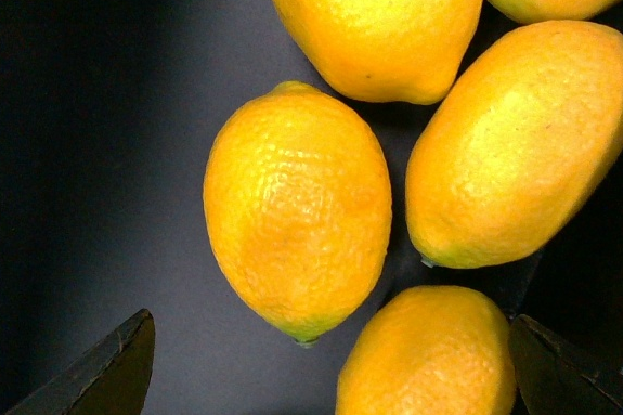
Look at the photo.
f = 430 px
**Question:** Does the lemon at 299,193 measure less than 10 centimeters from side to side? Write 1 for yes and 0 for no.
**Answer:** 1

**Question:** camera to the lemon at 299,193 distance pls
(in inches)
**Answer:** around 4.8 inches

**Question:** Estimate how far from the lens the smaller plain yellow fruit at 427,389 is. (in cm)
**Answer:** around 13.0 centimeters

